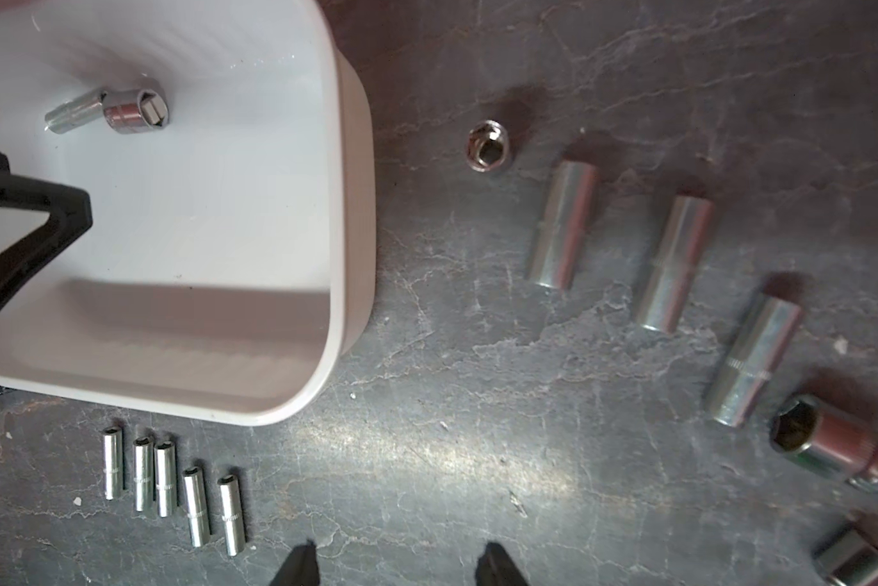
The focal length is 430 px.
If the short socket at (819, 436) were pushed straight toward the long socket at (230, 492), which way would it move from the camera's view, left or right?
left
If you number the objects in this photo along a horizontal line so that the long socket at (230, 492) gets a smaller number than the short socket at (819, 436), do you start counting from the left or right?
left
